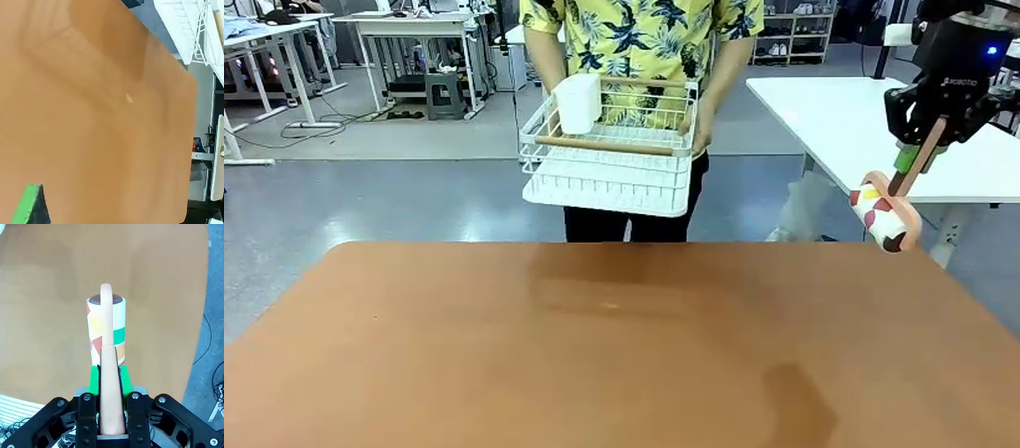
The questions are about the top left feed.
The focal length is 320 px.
> Estimate how far from the lens the table at (25, 107) is. Report lengths in mm.
493 millimetres
> Can you estimate how far point (79, 102) is from the table at (25, 107)? Report lengths in mm.
139 millimetres
> Where along the depth axis is point (79, 102), counting from the camera? Report lengths in mm.
611 millimetres
> Estimate how far from the lens point (23, 175) is. Report lengths in mm.
488 millimetres
> Could you tell me how far apart point (23, 175) and point (39, 120) really are? Report lengths in mm.
95 millimetres
> Could you check if point (79, 62) is closer to the camera than 1200 millimetres? (yes/no)
yes
> Please report the distance between the lens and point (182, 147). Report lengths in mm.
1154 millimetres
